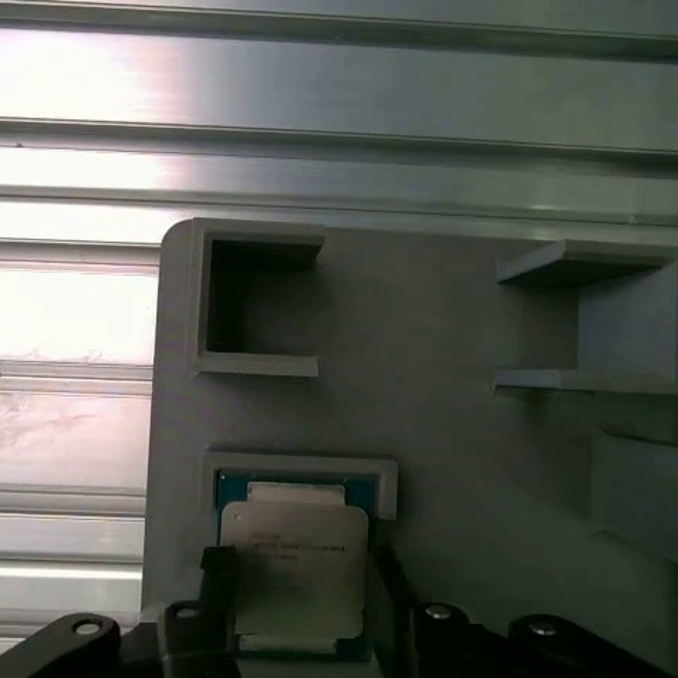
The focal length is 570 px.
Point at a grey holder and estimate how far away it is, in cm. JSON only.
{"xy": [631, 287], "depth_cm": 15.5}
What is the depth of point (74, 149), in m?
0.186
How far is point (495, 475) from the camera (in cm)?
17.9
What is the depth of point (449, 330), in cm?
18.0
